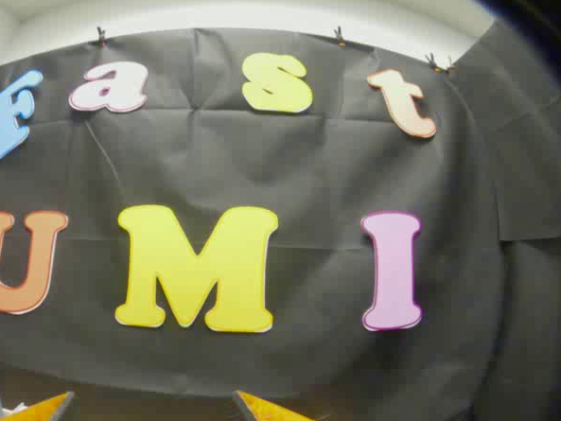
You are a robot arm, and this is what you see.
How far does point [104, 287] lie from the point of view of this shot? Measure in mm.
583
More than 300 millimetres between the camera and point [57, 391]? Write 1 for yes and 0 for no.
1
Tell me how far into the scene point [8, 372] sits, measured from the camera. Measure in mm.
438
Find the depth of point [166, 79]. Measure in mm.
787
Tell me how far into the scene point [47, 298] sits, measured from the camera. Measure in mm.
537
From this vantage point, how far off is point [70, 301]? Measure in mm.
551
